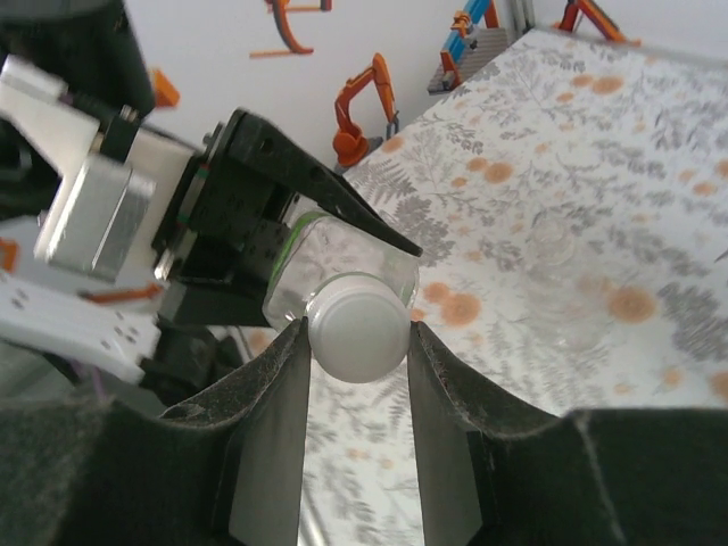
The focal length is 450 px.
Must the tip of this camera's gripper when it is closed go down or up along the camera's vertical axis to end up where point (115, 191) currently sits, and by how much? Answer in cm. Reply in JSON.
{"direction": "up", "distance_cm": 4.6}

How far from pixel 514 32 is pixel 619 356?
2.280 feet

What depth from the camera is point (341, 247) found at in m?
0.190

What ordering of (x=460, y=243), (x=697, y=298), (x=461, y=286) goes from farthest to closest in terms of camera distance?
(x=460, y=243), (x=461, y=286), (x=697, y=298)

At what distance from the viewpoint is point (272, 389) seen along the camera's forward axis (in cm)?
8.8

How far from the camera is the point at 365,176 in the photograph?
0.753 meters

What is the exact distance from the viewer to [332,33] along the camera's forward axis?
70.8 centimetres

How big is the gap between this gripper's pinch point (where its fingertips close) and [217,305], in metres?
0.099

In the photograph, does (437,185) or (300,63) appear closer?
(437,185)

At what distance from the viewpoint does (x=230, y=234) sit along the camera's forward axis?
230 millimetres

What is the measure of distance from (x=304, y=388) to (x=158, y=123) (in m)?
0.662

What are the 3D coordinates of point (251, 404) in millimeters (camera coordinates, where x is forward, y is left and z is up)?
(79, 20, -23)

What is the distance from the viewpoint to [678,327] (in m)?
0.411

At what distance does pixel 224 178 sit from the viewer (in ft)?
0.687

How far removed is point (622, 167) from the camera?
1.773 feet

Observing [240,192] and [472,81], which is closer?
[240,192]

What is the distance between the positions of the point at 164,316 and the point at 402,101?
73.3 cm

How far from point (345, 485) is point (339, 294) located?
1.263ft

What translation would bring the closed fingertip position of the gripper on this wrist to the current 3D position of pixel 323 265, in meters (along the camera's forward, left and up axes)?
(0.039, 0.016, 0.021)

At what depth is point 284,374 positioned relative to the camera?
0.097m

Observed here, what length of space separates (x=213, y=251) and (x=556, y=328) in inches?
14.29

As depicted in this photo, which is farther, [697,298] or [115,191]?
[697,298]

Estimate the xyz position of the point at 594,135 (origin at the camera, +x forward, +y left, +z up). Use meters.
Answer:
(0.588, -0.302, 0.179)

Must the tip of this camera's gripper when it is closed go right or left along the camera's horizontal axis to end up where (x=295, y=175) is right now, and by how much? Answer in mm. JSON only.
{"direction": "left", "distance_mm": 33}

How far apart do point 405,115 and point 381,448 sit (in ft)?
2.043

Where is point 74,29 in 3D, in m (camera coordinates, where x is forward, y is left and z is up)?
(0.194, 0.128, 0.106)

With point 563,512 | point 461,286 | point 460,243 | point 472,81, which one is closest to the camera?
point 563,512
